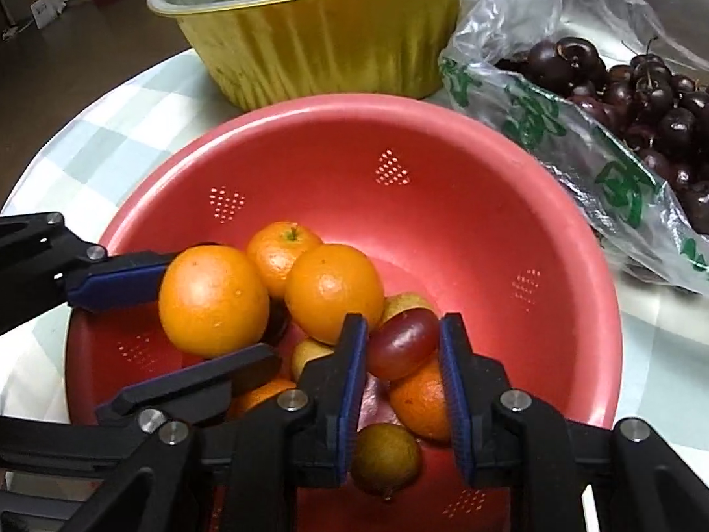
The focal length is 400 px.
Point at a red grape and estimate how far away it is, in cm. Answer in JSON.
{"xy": [403, 342], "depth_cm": 11.7}
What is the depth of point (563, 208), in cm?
12.8
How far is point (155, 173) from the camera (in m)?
0.151
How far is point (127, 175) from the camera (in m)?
0.233
